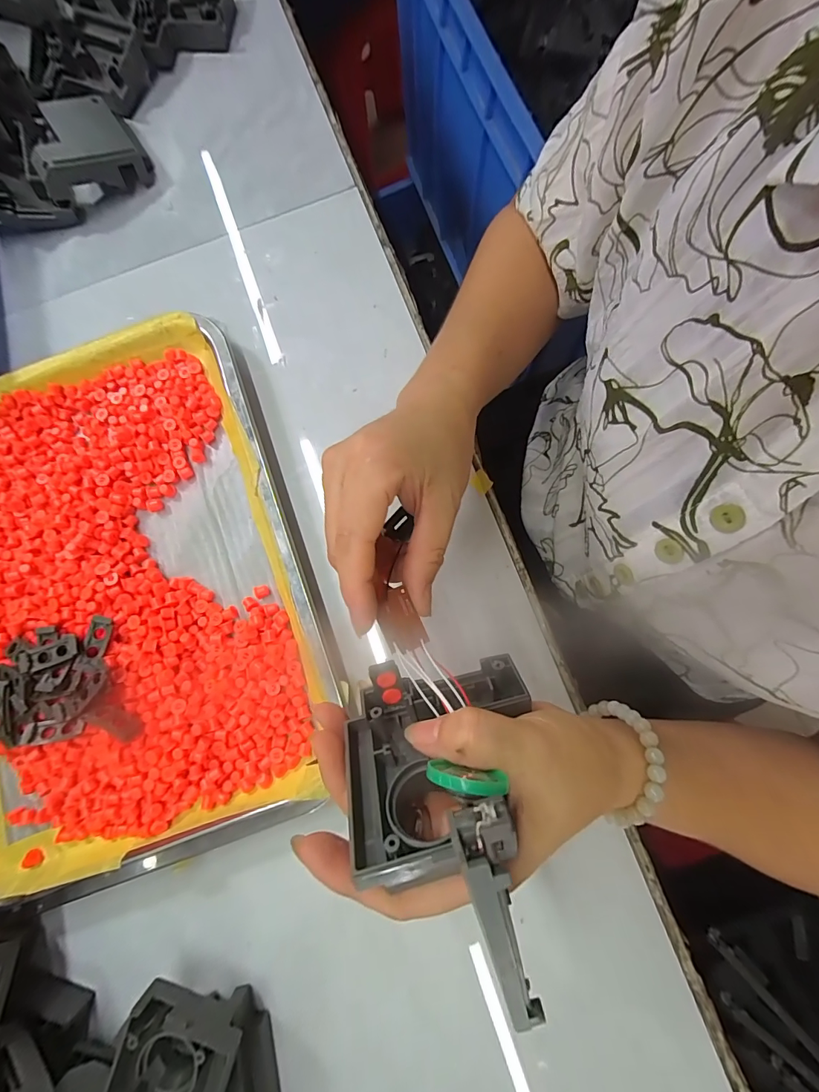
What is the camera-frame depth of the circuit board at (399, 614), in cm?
18.6
